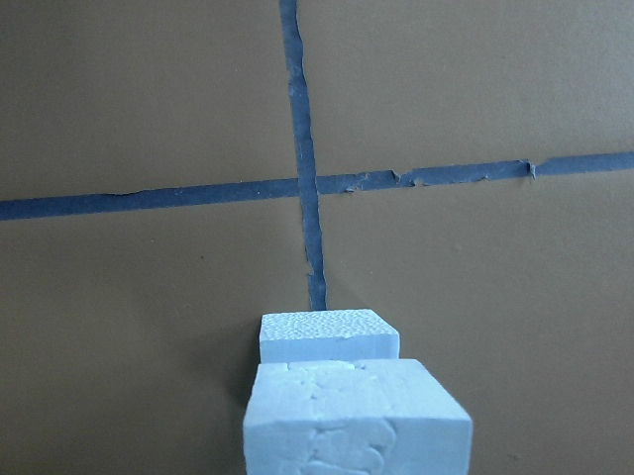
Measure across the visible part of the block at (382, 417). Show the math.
True size: about 6.3 cm
Endpoints: (245, 417), (469, 417)
Apparent size = 469 - 245 = 224 px
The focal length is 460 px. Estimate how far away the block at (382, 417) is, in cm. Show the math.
Depth = focal length * true size / apparent size = 460 * 6.3 / 224 = 12.9 cm
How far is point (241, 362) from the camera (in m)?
0.247
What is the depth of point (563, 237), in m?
0.264
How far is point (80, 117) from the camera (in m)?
0.234
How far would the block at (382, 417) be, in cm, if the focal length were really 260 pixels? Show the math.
Depth = focal length * true size / apparent size = 260 * 6.3 / 224 = 7.3 cm
